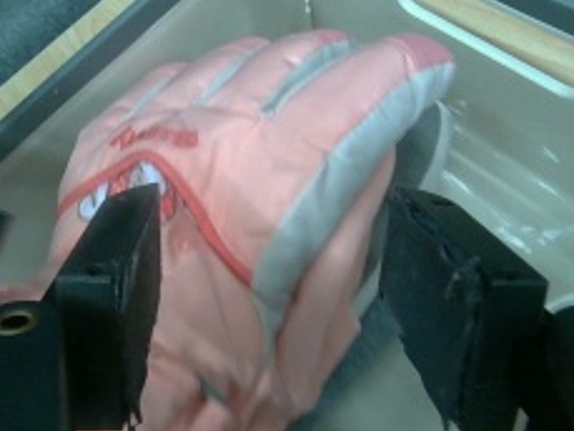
(1) I'd like to know the distance between the bin located at (567, 156) and the glove located at (251, 156). Roughly is fine. Say it as you would aloud.
Solution: fifteen centimetres
(2) What is the Euclidean distance between the surface at (510, 8) and the surface at (66, 81)? Roughly is fine. Say it as you would aloud.
Solution: sixteen centimetres
(3) Could you tell me how far apart the surface at (547, 362) and the surface at (449, 31) really are? Roughly is fine. Say it as you would aloud.
Solution: seventeen centimetres
(4) Does the surface at (66, 81) or the bin located at (567, 156) sit farther from the camera?
Solution: the bin located at (567, 156)
